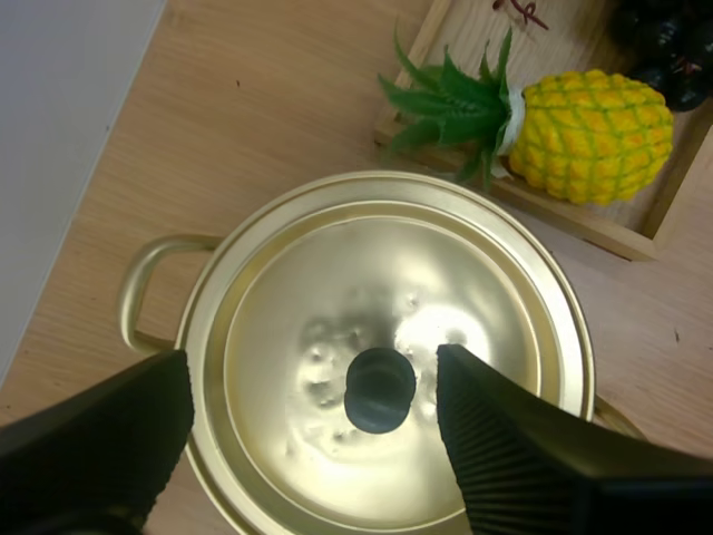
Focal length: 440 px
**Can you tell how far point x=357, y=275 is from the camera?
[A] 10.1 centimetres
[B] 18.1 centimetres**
B

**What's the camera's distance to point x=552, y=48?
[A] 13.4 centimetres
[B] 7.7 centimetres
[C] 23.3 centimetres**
C

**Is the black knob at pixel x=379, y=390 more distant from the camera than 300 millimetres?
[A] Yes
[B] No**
B

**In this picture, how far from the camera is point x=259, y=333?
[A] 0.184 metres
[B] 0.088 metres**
A

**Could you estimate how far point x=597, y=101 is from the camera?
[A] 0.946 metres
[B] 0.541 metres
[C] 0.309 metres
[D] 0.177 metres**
D

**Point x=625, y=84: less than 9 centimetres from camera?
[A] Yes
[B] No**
B

